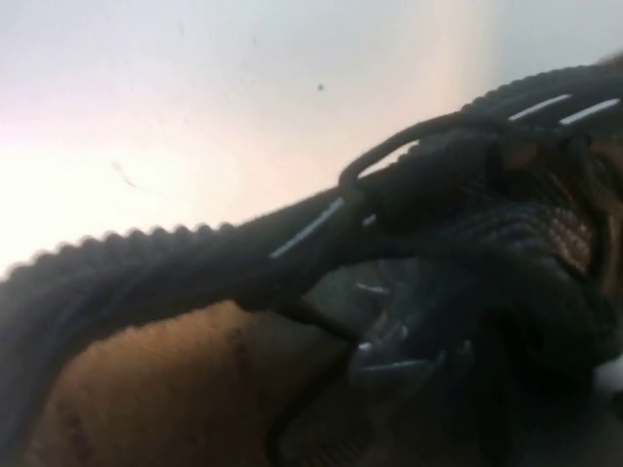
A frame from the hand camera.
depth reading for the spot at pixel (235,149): 34.8 cm.
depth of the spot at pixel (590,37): 38.8 cm.
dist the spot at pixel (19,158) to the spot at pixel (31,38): 6.8 cm.
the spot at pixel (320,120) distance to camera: 35.7 cm.
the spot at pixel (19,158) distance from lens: 32.7 cm.
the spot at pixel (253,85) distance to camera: 35.1 cm.
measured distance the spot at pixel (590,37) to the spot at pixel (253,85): 22.5 cm.
